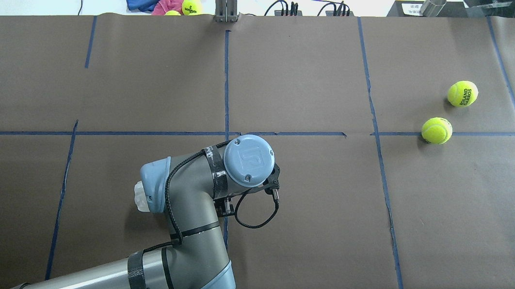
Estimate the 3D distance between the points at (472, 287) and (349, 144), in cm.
42.8
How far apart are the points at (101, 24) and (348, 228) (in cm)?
91.6
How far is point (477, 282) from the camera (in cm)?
76.9
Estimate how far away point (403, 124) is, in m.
0.908
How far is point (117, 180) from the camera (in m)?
0.852
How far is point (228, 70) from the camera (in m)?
0.971
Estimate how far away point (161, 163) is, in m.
0.485
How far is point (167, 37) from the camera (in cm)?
101.4
